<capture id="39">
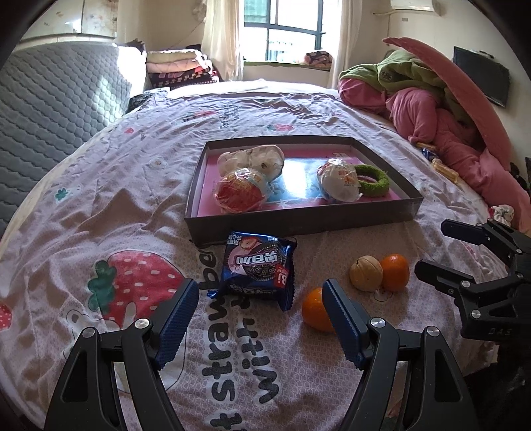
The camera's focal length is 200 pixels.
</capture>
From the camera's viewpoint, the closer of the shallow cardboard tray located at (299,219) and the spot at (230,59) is the shallow cardboard tray located at (299,219).
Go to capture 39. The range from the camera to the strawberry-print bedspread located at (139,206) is 24.9cm.
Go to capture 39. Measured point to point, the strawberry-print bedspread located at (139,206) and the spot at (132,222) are 2.5cm apart.
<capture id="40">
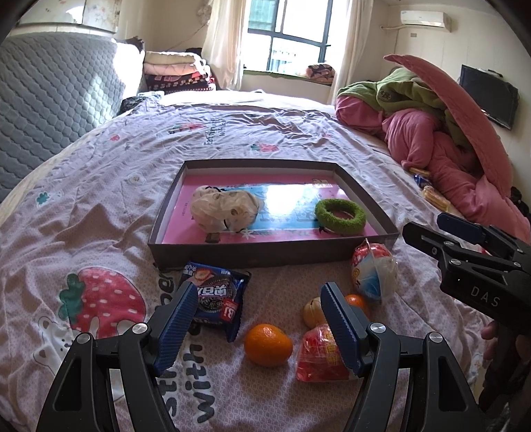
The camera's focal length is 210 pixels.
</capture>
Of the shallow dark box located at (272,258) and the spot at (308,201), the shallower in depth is the shallow dark box located at (272,258).
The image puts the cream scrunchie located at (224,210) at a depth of 22.4cm.
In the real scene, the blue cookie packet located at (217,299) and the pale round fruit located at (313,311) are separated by 8.5cm, point to point.
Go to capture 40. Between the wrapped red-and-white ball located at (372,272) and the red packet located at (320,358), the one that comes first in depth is the red packet.
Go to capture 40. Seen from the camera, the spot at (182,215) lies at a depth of 28.1cm.
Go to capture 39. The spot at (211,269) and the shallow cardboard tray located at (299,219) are 9.9cm apart.
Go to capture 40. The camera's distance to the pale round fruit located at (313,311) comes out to 17.3cm.
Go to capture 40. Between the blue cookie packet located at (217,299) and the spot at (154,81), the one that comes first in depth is the blue cookie packet located at (217,299).
